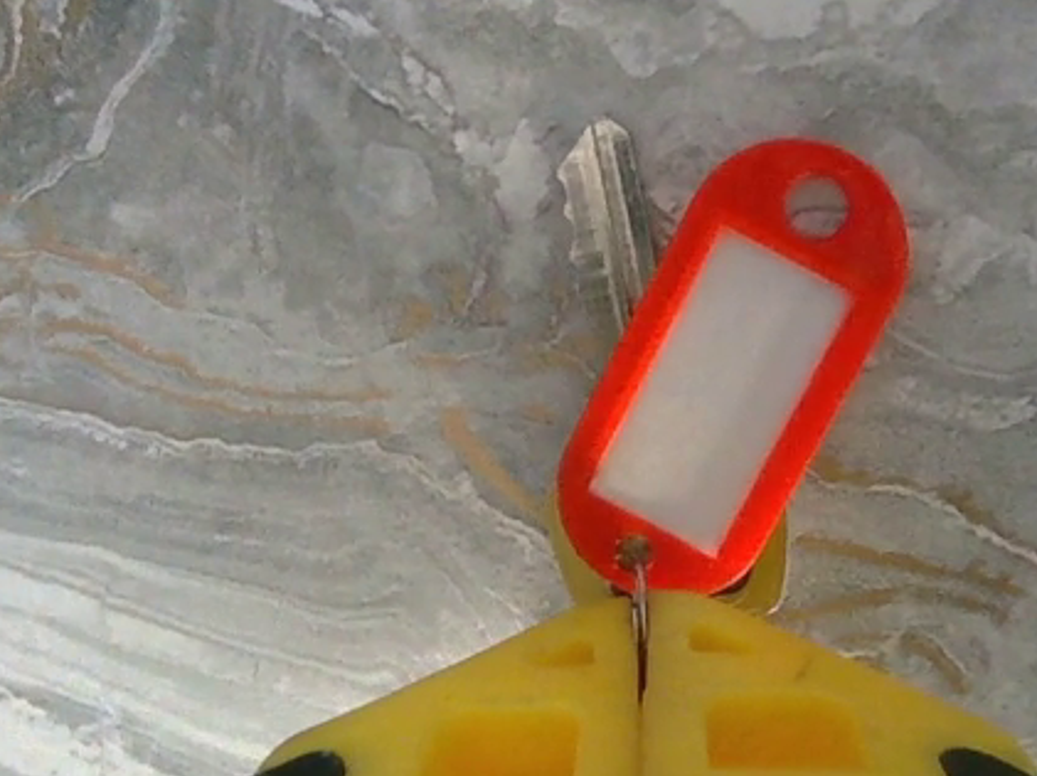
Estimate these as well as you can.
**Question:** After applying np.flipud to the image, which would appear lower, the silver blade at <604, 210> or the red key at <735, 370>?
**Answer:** the silver blade

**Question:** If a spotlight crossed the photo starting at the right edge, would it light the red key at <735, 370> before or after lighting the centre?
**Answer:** before

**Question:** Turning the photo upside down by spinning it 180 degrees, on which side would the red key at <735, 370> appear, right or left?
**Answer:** left

